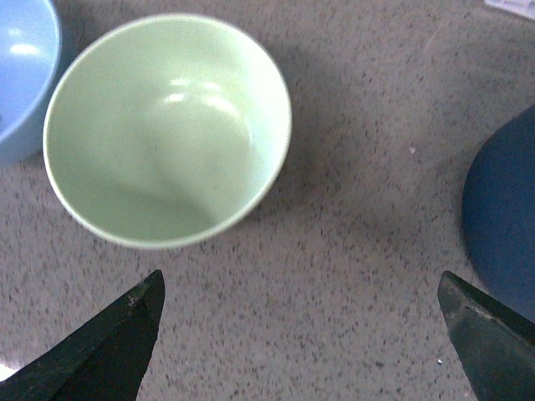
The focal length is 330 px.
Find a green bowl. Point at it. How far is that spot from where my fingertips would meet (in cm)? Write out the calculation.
Where the fingertips would meet: pixel (294, 279), depth: about 10.0 cm
Green bowl: pixel (168, 123), depth: about 23.6 cm
Forward = object depth - fingertip depth = 23.6 - 10.0 = 13.6 cm
Right of the fingertips: about -7.8 cm
Down from the fingertips: about -8.0 cm
Total distance = sqrt(forward^2 + right^2 + down^2) = sqrt(13.6^2 + (-7.8)^2 + (-8.0)^2) = 17.6 cm
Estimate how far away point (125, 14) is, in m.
0.261
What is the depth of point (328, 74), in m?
0.241
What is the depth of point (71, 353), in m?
0.066
